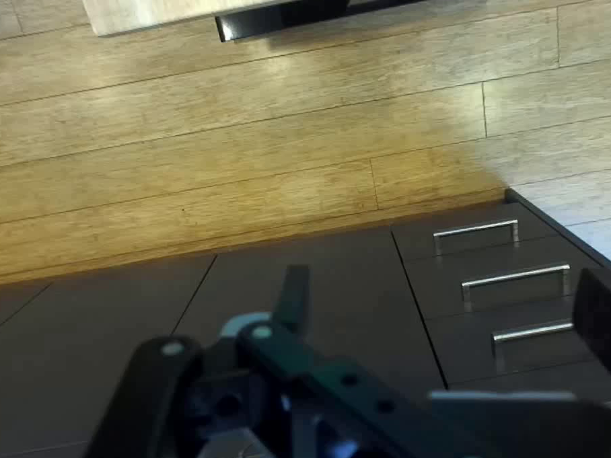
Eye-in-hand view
Kindly provide the distance between point <401, 179> and point <494, 224>. Give it in cm. No need to be exact. Tell me briefly.
distance from point <401, 179> to point <494, 224> is roughly 34cm
depth of point <194, 249> relative to point <494, 224>, how much more
Give it in cm. No need to be exact. Tell me briefly.
Taking point <494, 224> as the reference, point <194, 249> is farther away by 36cm.
Measure the straight-line distance from point <48, 138> to point <349, 36>. Give it in cm. No need to be exact. Tell me briefly.
Going straight from point <48, 138> to point <349, 36> covers 76cm.
